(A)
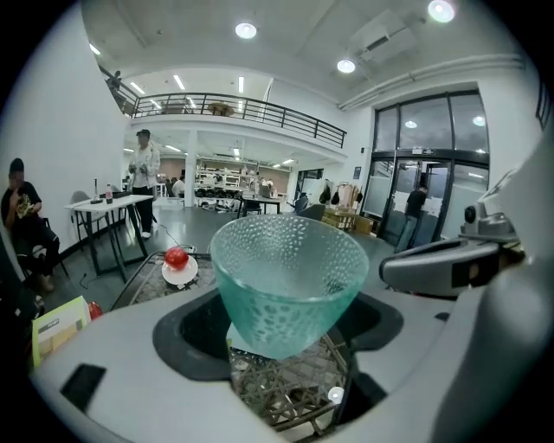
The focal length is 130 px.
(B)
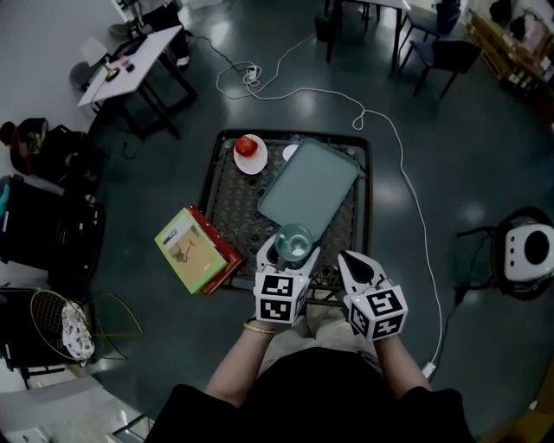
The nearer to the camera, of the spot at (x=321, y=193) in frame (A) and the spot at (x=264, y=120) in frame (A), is the spot at (x=264, y=120) in frame (A).
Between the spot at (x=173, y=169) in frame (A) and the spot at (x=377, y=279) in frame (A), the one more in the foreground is the spot at (x=377, y=279) in frame (A).
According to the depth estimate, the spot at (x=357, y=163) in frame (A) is 4.0 m from the camera.
